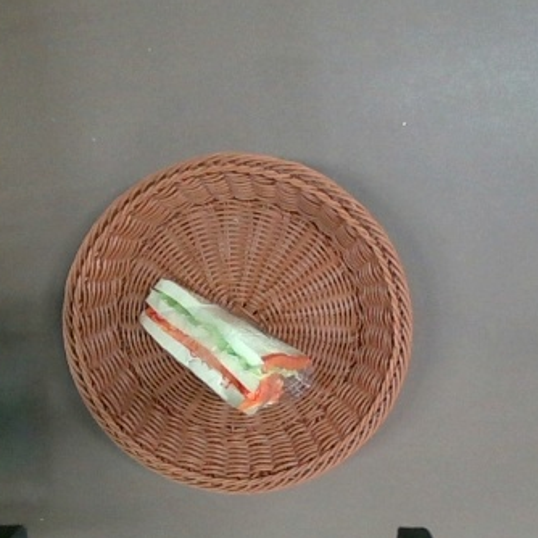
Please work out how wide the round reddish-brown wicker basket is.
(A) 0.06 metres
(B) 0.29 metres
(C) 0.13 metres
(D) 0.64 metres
B
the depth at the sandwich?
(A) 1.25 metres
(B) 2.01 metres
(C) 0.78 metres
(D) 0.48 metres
D
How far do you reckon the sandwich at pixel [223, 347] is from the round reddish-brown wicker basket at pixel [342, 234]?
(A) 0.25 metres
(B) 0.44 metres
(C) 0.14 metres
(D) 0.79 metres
C
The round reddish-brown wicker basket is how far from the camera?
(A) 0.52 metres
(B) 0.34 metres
A
